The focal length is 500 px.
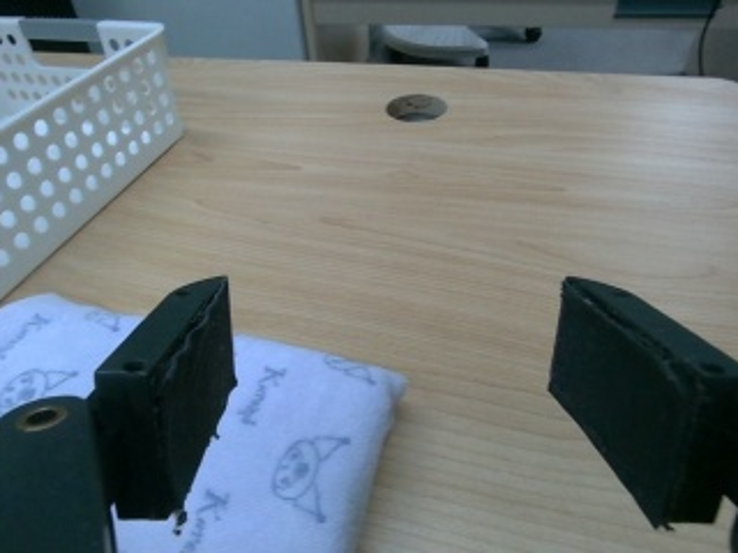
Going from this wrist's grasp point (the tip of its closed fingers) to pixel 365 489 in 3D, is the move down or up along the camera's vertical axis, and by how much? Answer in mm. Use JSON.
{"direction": "down", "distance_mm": 64}

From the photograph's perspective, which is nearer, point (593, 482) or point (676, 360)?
point (676, 360)

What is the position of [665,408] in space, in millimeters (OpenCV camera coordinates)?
(40, 18, 70)

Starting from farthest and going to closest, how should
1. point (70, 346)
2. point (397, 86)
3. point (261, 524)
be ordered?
point (397, 86) > point (70, 346) > point (261, 524)

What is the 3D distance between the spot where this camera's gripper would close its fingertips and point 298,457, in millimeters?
82

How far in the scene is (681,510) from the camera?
0.070m

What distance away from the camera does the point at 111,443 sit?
0.066 meters

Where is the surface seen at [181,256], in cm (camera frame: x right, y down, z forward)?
(-11.0, -1.2, 29.0)

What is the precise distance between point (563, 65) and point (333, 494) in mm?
1935

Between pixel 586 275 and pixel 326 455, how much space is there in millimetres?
170

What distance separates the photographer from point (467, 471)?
191mm

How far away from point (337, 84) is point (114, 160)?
21.2 cm

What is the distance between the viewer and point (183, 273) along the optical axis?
280 millimetres

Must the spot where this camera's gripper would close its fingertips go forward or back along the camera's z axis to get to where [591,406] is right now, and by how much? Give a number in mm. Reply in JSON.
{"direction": "back", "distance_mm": 25}

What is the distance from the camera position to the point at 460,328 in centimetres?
24.1

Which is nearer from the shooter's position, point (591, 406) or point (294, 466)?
point (591, 406)

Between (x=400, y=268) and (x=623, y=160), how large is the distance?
0.180 metres

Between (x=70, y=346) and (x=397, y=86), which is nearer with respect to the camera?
(x=70, y=346)

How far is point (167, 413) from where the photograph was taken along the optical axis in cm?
6.8

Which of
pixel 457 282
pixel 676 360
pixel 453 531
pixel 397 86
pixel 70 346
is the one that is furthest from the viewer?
pixel 397 86

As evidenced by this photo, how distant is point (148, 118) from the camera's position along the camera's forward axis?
349 mm

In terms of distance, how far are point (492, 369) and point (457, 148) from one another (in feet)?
0.620

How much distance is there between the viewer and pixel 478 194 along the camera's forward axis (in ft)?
1.042

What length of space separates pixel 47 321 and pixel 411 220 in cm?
19.7

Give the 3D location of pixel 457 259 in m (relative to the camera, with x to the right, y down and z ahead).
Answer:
(0.048, -0.009, 0.276)

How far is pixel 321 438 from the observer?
0.171m

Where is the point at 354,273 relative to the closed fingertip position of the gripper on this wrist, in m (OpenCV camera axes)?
(-0.013, -0.008, 0.160)
